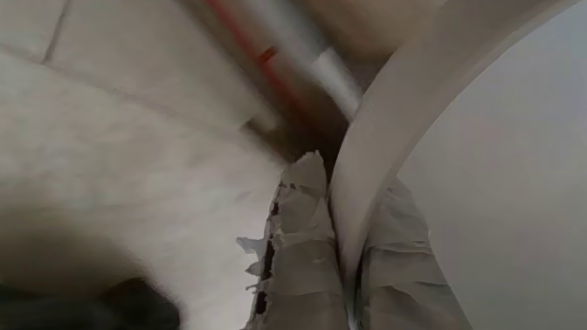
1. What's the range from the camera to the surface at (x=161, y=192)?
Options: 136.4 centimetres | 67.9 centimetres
67.9 centimetres
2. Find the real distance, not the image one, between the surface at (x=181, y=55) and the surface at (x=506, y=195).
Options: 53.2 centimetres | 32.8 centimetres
53.2 centimetres
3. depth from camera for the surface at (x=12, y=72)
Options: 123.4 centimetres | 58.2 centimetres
58.2 centimetres
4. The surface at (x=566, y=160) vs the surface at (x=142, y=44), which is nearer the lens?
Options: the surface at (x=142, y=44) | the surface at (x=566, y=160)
the surface at (x=566, y=160)
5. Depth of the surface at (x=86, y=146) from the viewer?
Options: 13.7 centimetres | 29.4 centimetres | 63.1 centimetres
63.1 centimetres
